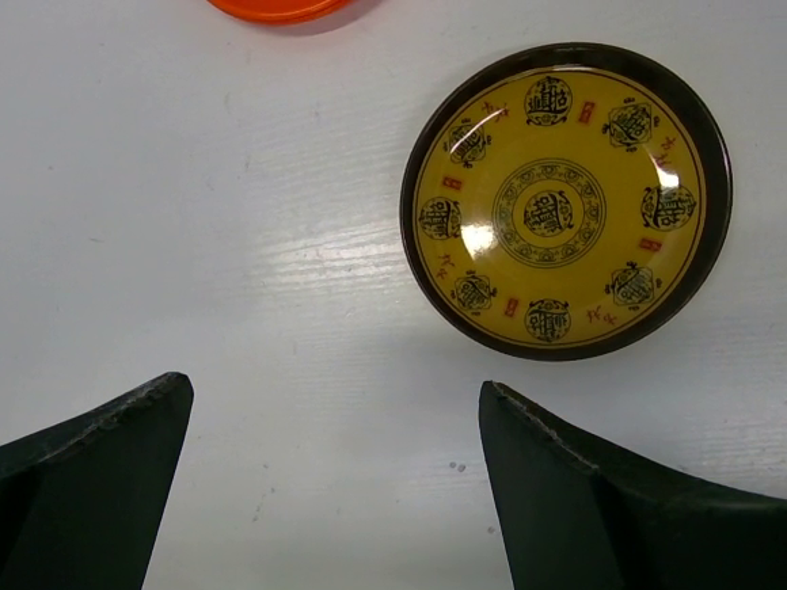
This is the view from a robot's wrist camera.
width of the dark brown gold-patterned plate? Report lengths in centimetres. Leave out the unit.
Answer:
15.0
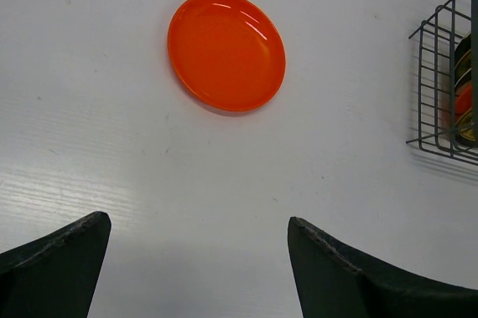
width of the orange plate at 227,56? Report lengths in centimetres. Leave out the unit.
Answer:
14.9
